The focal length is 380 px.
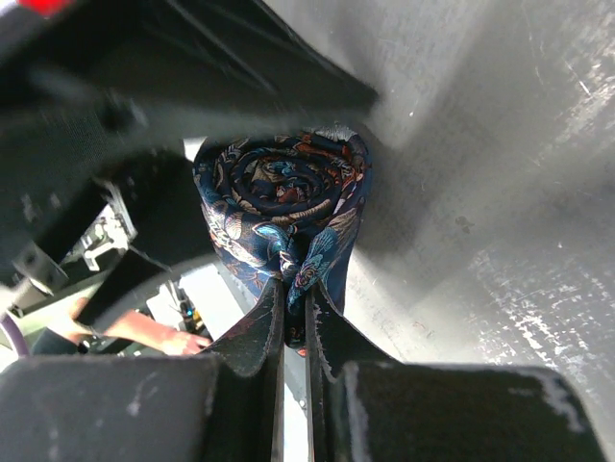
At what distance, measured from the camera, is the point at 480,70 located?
0.316ft

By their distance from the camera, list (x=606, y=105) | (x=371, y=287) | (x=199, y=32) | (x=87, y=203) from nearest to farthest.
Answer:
(x=606, y=105)
(x=199, y=32)
(x=87, y=203)
(x=371, y=287)

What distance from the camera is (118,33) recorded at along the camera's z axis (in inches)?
4.09

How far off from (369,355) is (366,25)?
0.337 ft

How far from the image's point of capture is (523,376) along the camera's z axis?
0.110ft

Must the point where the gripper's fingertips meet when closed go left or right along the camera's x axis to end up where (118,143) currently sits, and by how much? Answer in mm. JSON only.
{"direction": "left", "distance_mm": 45}

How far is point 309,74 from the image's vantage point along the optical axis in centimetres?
11.7

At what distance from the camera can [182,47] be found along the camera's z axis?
0.356 feet

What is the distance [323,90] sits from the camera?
0.379 feet

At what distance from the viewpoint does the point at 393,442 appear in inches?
1.18

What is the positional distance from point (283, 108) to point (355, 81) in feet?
0.091

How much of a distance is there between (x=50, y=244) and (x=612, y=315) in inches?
7.58

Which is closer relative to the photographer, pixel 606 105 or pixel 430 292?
pixel 606 105

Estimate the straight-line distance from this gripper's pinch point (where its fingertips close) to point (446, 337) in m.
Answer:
0.065

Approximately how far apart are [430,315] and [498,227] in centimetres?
5.8

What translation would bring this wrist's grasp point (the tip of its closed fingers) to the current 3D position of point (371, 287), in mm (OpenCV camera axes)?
(36, 6, 39)

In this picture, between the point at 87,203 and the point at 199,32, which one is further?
the point at 87,203

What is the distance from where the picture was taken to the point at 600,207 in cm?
8.6

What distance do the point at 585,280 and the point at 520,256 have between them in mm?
17

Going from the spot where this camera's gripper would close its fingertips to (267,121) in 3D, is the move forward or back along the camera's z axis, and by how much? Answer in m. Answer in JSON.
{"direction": "back", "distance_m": 0.038}

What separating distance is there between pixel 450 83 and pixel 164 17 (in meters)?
0.084

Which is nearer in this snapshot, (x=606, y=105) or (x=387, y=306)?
(x=606, y=105)

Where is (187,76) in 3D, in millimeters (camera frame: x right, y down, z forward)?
(-33, -43, 103)

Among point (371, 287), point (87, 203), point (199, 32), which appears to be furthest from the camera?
point (371, 287)

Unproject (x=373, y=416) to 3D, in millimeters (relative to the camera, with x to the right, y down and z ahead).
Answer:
(5, 15, 31)

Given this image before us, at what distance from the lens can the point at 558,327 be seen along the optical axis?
10.8cm

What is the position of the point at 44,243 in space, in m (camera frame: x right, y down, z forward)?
(-0.106, 0.004, 0.150)
